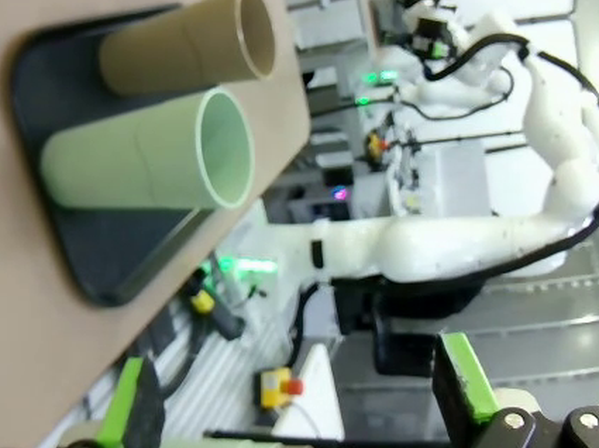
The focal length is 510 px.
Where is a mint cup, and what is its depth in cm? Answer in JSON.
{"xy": [175, 154], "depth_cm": 33.2}
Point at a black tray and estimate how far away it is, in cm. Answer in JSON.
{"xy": [116, 251], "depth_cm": 48.2}
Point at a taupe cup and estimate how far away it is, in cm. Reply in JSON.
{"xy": [213, 41], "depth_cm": 41.5}
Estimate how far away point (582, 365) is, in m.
2.877
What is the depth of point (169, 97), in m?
0.586
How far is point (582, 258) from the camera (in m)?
3.919
